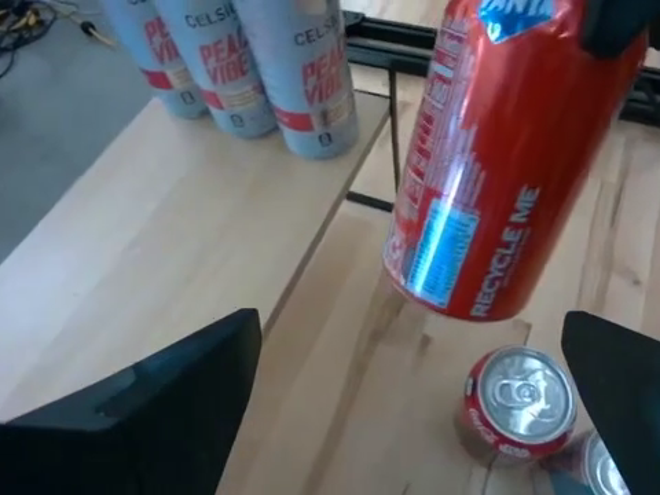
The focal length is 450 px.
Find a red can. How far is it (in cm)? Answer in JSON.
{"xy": [516, 413], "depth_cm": 24.8}
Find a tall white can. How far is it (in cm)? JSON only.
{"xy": [293, 28], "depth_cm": 23.3}
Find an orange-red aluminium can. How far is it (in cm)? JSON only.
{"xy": [523, 96], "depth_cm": 12.9}
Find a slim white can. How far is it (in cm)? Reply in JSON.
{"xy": [135, 33], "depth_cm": 28.9}
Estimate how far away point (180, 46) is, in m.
0.274
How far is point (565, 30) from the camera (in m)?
0.119
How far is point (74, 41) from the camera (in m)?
2.141
